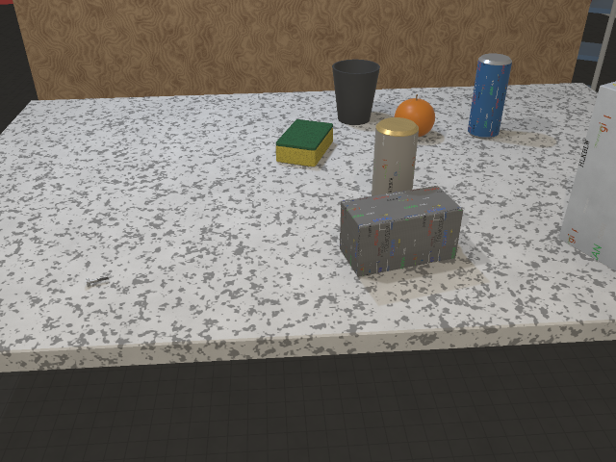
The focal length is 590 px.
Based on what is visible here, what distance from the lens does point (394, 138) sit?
2.346 ft

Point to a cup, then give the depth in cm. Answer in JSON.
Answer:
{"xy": [355, 89], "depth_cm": 102.9}

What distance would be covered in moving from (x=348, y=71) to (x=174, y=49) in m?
0.390

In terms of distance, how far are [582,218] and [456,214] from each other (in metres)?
0.163

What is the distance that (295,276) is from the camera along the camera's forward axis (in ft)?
2.271

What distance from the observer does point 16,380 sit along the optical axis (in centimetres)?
136.1

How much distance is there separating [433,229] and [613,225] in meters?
0.206

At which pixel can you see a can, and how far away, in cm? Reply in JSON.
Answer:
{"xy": [394, 155], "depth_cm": 72.7}

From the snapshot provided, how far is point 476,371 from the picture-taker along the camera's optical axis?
1386 millimetres

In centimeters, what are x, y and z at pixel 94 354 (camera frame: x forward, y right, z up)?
(59.9, -21.8, -12.6)

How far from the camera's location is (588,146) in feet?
2.239

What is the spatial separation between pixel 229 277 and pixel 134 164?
35.5cm

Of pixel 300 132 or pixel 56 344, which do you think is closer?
pixel 56 344

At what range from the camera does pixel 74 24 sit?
1185 mm

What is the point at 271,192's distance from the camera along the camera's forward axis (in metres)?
0.863

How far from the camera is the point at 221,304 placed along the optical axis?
65.0 centimetres

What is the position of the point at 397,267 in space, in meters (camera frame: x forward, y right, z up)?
(0.701, 0.107, -0.043)

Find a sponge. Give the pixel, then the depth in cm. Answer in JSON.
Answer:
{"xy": [304, 142], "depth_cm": 92.7}

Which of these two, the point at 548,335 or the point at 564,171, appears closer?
the point at 548,335

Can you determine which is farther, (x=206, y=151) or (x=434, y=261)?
(x=206, y=151)
